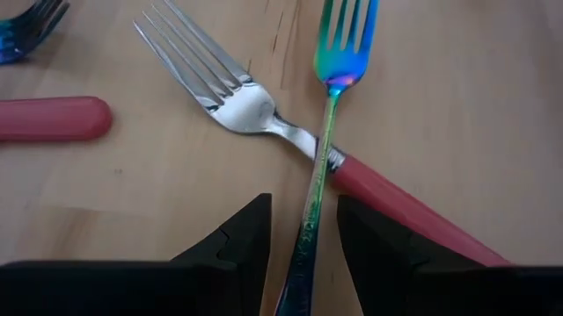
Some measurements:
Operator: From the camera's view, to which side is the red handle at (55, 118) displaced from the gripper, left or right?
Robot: left
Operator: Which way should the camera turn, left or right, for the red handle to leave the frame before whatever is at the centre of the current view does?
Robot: right
